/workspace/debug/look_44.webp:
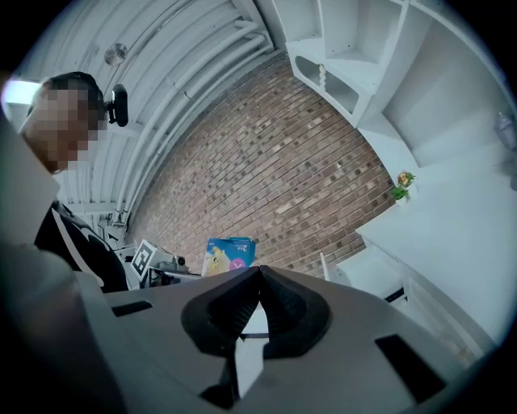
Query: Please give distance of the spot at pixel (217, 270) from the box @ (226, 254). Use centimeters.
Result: 3.3
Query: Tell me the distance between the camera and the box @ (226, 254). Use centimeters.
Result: 18.7
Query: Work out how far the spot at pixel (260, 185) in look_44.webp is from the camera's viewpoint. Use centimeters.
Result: 92.5
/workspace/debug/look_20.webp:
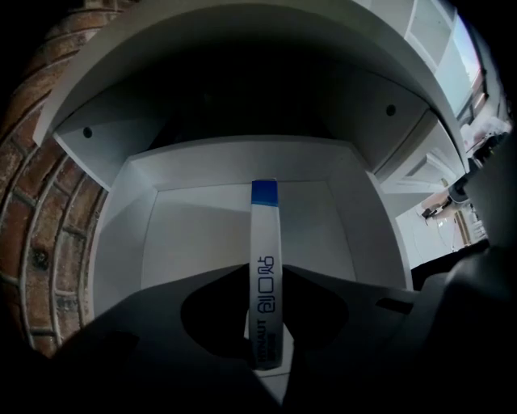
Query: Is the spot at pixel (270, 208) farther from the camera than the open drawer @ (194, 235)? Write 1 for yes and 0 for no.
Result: 0
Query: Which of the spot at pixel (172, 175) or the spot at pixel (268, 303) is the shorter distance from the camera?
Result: spot at pixel (268, 303)
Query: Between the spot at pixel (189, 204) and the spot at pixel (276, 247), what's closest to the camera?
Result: spot at pixel (276, 247)
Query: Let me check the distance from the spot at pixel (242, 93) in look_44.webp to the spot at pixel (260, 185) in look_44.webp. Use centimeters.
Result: 99.8
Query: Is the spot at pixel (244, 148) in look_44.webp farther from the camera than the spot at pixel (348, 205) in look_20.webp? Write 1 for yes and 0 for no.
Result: 1
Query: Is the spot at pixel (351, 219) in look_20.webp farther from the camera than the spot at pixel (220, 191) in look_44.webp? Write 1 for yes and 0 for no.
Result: 0
